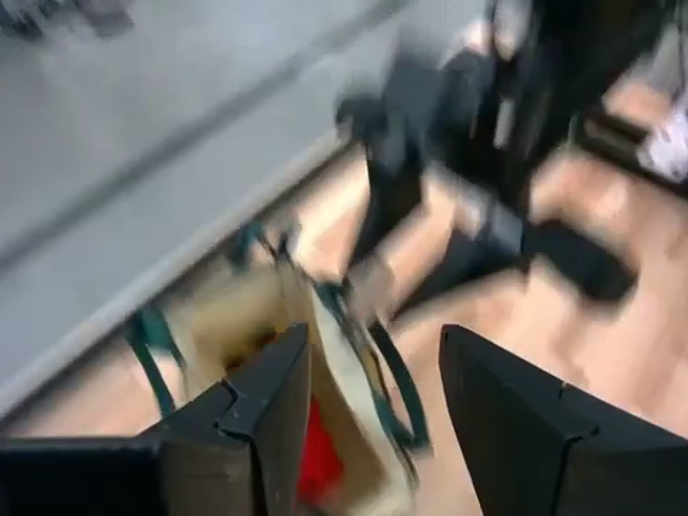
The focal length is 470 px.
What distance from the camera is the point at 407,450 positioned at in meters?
0.31

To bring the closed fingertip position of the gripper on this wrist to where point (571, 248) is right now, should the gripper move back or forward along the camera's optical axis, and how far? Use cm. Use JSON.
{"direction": "forward", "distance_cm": 13.1}

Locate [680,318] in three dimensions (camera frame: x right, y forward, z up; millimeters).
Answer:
(348, 482, -63)

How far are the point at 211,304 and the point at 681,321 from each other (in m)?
0.47

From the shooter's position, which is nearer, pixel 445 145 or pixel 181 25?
pixel 445 145

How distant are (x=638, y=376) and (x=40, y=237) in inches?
71.45

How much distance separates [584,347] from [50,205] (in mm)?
1863

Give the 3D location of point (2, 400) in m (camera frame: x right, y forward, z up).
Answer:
(-0.958, 1.262, -0.399)

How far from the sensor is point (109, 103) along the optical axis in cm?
211.0

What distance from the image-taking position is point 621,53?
212mm

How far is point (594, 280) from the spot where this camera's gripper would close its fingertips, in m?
0.16

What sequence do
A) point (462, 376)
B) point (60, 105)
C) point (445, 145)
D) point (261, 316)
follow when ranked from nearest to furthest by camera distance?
point (462, 376) → point (445, 145) → point (261, 316) → point (60, 105)

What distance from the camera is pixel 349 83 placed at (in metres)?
2.23

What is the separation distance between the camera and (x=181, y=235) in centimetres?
165.1

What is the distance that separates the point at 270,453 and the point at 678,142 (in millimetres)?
631

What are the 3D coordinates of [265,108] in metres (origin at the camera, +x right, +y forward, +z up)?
(-0.357, 2.107, 0.681)

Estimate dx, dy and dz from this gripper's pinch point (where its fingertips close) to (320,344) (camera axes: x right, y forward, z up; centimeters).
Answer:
(-2.6, 23.5, -4.4)

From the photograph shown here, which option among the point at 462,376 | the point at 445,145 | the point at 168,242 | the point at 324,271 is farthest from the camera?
the point at 168,242

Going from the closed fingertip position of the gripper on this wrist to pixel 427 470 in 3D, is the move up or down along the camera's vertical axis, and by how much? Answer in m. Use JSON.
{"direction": "down", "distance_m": 0.176}

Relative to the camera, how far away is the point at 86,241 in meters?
1.62

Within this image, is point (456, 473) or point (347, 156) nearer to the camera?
point (456, 473)

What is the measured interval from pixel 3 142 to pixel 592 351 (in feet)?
7.57

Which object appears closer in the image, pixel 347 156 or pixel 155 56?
pixel 347 156

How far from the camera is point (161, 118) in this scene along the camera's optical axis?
6.749 feet

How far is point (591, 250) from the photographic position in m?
0.24

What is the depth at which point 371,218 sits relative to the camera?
11.79 inches

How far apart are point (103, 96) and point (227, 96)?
57.8 cm
